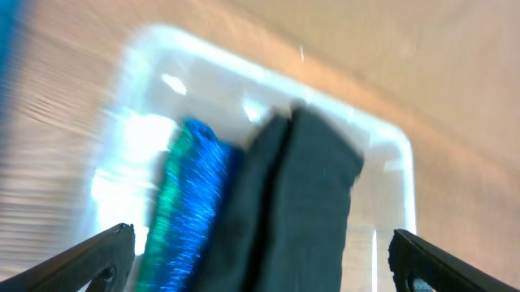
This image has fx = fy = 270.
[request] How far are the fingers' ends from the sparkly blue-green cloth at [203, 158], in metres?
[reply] Roughly 0.186 metres.
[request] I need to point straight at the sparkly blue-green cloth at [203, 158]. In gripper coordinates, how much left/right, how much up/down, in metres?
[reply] 0.059 metres left / 0.058 metres down.
